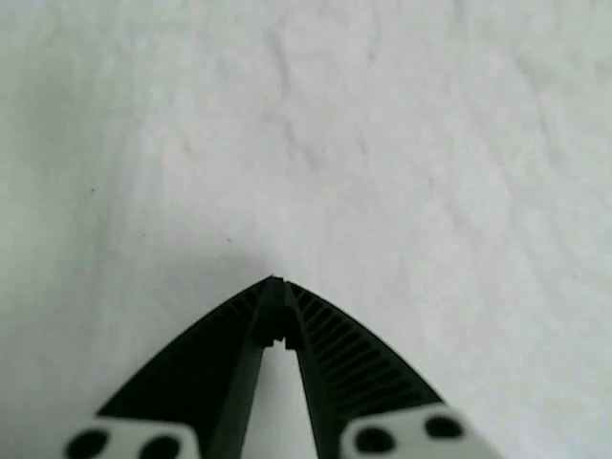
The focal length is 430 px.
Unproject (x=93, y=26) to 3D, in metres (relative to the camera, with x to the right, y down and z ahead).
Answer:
(-0.075, -0.073, 0.162)

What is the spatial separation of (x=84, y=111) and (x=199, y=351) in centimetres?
10.9

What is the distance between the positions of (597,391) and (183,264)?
6.16 inches

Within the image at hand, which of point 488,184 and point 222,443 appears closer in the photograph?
point 222,443

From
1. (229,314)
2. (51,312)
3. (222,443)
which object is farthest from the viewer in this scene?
(51,312)

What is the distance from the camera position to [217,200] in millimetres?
158

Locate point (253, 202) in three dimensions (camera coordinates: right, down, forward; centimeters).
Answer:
(-1.5, -0.8, 15.7)

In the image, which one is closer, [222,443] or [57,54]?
[222,443]

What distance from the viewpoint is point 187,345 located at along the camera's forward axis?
10.0 cm

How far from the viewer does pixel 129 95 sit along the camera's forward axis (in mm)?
160

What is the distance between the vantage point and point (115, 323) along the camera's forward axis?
0.511ft

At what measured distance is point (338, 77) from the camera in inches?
6.34

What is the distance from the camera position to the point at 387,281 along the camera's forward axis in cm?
15.6

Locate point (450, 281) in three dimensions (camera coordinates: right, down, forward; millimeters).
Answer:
(56, 21, 158)

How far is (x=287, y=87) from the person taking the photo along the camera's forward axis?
16.0 cm

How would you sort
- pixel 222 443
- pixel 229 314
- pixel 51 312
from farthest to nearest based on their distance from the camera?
1. pixel 51 312
2. pixel 229 314
3. pixel 222 443

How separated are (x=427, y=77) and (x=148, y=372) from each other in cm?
14.3

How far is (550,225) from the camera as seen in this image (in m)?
0.16

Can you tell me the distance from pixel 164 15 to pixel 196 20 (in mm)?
12

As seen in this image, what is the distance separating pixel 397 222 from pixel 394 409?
8.5 centimetres

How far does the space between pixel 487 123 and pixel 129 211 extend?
5.45 inches

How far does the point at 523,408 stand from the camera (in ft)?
0.51
